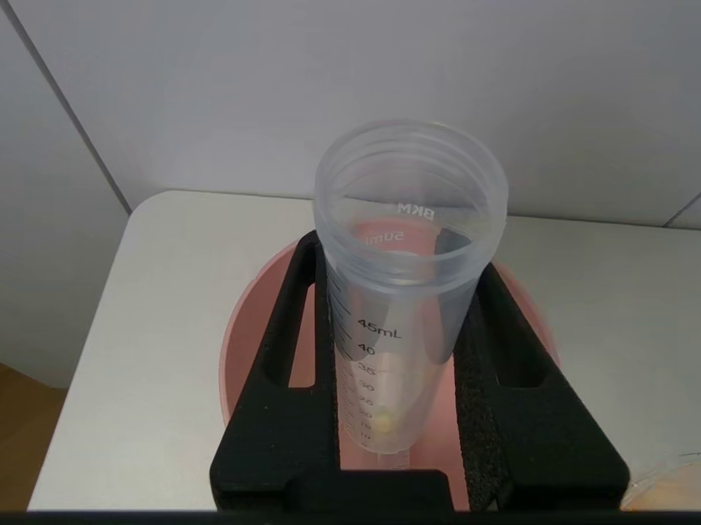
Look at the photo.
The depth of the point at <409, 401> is 5.0 inches.
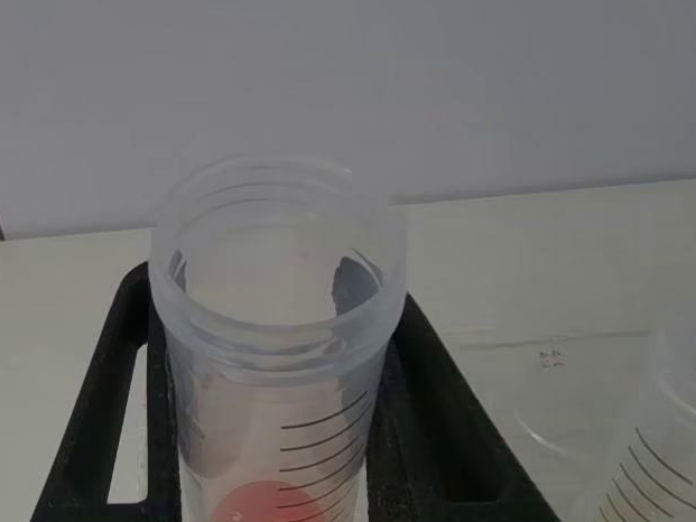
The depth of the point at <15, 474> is 9.3 inches.
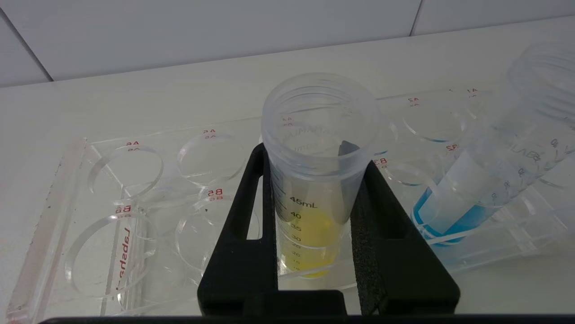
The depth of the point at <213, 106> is 10.4 inches.
